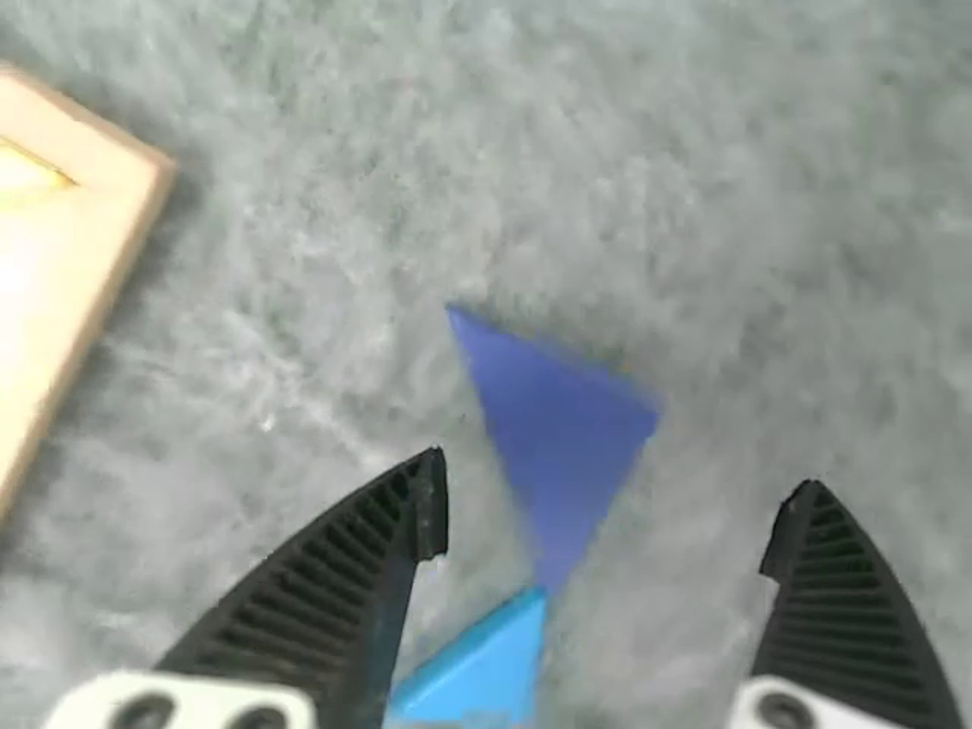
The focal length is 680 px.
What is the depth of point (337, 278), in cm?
13.4
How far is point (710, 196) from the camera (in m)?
0.137
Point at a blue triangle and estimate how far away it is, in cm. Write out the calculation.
Location: (568, 424)
Edge pixels: (497, 450), (649, 401)
Size in the image = sqrt((649 - 497)^2 + (450 - 401)^2) = 160 px
True size ≈ 3.3 cm
Distance = focal length * true size / size in the image = 680 * 3.3 / 160 = 14.0 cm
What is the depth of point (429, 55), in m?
0.127
